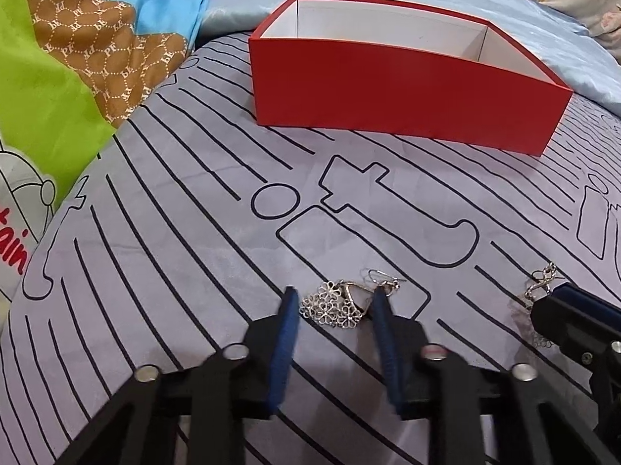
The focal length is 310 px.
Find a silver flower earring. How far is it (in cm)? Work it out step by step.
Pixel: (336, 303)
Opposite edges: (346, 280), (358, 324)
Size in the image = √((358 - 346)² + (324 - 280)²) = 46 px
True size ≈ 2.0 cm
Distance = focal length · true size / size in the image = 310 · 2.0 / 46 = 13.5 cm
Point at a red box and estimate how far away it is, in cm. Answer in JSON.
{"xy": [402, 92], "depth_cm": 17.9}
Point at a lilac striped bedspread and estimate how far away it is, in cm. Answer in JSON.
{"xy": [185, 240], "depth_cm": 14.1}
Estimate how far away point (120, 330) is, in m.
0.107
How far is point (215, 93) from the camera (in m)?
0.230
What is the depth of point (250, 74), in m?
0.253
